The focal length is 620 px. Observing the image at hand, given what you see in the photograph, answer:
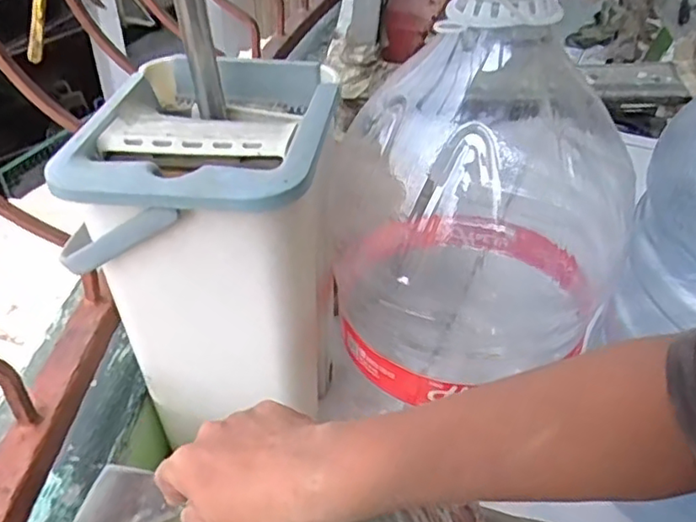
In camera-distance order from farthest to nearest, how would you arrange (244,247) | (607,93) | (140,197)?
1. (607,93)
2. (244,247)
3. (140,197)

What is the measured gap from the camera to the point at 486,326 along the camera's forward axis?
2.292ft

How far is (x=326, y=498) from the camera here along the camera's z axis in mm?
307

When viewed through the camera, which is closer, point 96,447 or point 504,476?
point 504,476

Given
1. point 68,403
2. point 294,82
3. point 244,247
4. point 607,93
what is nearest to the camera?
point 244,247

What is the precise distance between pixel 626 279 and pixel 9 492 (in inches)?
18.66

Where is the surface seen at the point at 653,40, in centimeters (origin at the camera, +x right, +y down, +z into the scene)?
(60.5, -43.6, 123.4)

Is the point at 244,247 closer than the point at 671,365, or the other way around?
the point at 671,365

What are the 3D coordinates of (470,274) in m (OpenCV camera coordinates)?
(0.132, 0.014, 0.672)

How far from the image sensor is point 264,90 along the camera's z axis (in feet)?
1.745

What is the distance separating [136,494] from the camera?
0.448 meters

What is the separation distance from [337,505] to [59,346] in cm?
31.0

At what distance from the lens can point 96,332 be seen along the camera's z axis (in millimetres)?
521

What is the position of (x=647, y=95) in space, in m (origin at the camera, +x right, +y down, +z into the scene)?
(0.373, -0.206, 0.776)

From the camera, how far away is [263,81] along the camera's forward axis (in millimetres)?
529

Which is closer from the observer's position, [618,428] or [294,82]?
[618,428]

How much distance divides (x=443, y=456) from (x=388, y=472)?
0.028 metres

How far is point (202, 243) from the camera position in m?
0.423

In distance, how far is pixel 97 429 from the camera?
519 millimetres

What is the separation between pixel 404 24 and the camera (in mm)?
841

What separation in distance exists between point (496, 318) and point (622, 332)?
0.623ft

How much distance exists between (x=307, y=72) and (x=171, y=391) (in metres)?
0.292

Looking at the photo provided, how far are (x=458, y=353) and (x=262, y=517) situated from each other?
441mm
